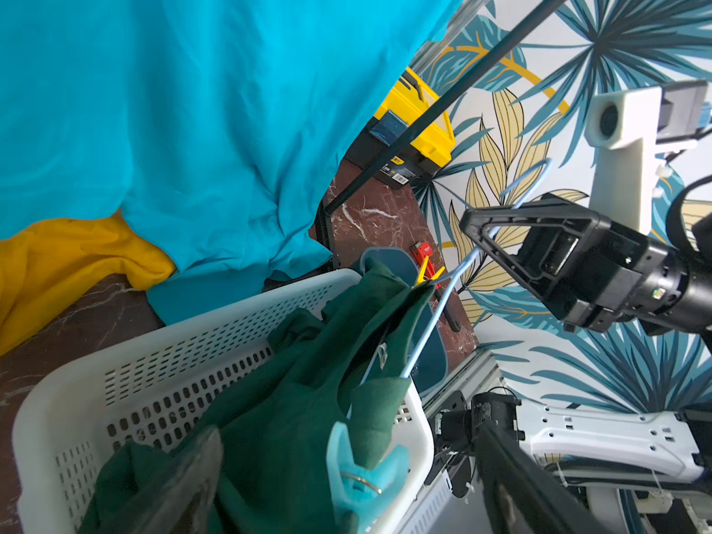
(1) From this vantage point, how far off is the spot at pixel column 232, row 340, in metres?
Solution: 0.335 m
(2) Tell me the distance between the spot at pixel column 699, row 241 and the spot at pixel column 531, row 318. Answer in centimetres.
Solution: 56.2 cm
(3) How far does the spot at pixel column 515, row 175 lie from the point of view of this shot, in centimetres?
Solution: 71.1 cm
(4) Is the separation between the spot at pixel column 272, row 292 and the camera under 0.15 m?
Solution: no
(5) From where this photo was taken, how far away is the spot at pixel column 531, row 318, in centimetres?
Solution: 73.5 cm
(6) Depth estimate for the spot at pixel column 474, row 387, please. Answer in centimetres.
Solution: 70.0 cm
